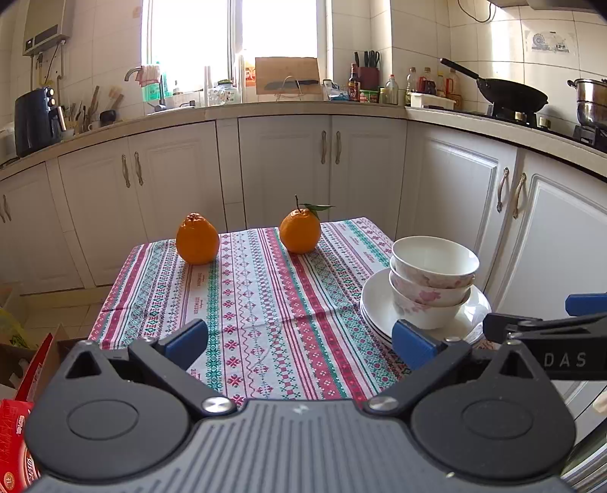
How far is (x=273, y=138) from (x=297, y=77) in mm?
565

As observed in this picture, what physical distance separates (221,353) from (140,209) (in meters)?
0.987

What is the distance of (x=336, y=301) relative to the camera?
0.415 metres

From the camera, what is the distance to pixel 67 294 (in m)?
1.121

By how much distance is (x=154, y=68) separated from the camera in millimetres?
1031

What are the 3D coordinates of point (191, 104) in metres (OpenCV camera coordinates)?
(-0.554, -0.765, 1.211)

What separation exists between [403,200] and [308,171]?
0.499m

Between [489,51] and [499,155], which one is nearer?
[499,155]

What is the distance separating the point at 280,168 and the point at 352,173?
0.324m

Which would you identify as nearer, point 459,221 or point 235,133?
point 459,221

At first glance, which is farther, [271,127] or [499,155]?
[271,127]

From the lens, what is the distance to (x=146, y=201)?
3.436ft

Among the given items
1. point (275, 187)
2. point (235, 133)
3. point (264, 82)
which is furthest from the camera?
point (264, 82)

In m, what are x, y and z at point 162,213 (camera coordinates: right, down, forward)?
(-0.587, -0.179, 1.093)

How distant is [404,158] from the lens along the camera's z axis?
48.17 inches

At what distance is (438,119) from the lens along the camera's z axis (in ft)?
2.870

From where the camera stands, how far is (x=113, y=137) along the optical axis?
856 mm

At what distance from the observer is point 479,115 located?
0.714m

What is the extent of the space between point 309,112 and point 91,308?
141.4 centimetres

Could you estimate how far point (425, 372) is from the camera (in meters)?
0.071

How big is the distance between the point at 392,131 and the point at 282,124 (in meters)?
0.500

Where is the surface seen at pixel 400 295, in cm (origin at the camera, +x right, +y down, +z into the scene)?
(11.6, 4.7, 31.4)

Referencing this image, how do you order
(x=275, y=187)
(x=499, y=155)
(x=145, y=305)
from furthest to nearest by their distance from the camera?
(x=275, y=187)
(x=499, y=155)
(x=145, y=305)
